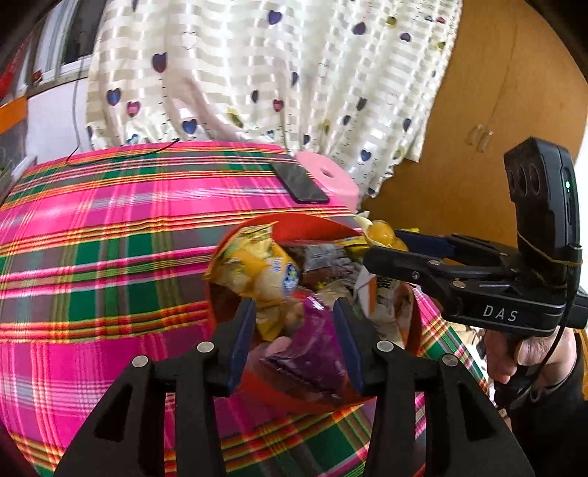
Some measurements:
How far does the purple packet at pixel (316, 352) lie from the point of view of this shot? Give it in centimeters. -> 12.4 cm, roughly.
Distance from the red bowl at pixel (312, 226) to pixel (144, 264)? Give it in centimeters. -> Roughly 20.8 cm.
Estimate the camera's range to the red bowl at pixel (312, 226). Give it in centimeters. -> Approximately 28.3 cm.
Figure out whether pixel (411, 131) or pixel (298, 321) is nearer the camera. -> Pixel (298, 321).
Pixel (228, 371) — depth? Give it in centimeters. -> I'd estimate 6.9 cm.
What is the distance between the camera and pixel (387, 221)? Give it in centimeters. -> 103.2 cm, roughly.
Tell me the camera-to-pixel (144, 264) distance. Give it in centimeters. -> Roughly 21.3 cm from the viewpoint.
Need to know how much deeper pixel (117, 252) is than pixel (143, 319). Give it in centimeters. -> Roughly 3.9 cm farther from the camera.
